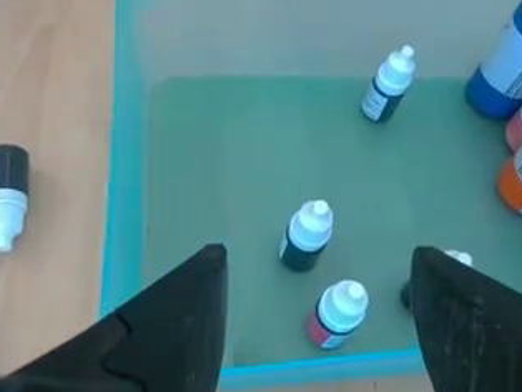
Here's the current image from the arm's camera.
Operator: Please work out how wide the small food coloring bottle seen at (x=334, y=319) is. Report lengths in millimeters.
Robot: about 17 millimetres
